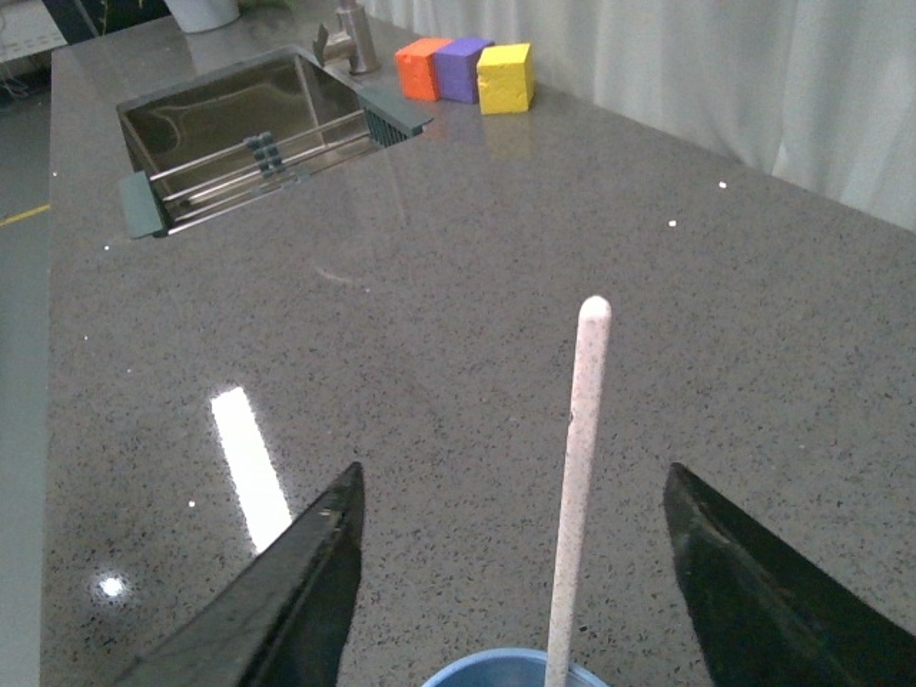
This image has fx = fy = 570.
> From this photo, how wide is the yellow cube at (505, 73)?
7.0 cm
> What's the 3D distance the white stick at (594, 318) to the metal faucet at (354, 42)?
97.9 cm
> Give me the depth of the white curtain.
47.9 cm
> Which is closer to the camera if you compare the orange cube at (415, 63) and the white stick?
the white stick
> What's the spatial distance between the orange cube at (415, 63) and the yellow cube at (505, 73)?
15.3 cm
